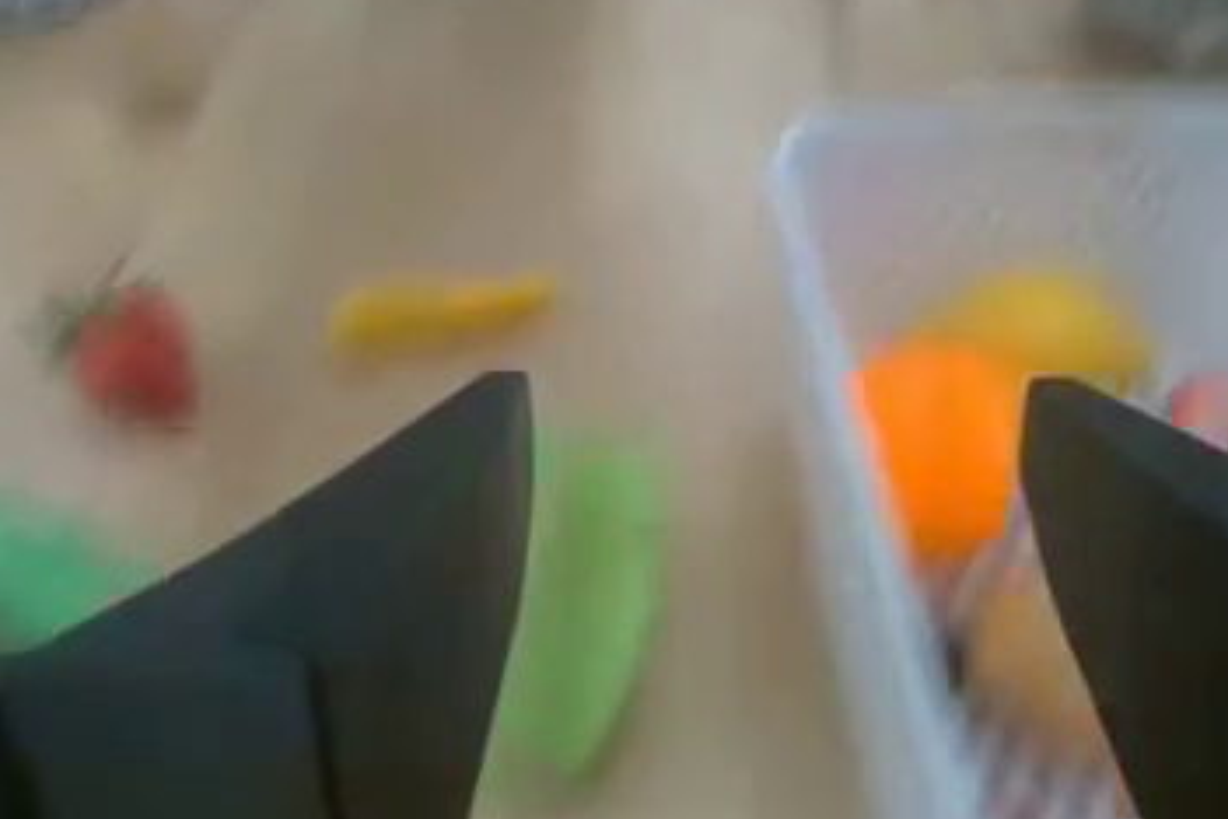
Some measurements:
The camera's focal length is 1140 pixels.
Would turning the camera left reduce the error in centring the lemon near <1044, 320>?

no

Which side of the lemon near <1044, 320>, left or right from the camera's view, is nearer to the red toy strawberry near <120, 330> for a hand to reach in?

left

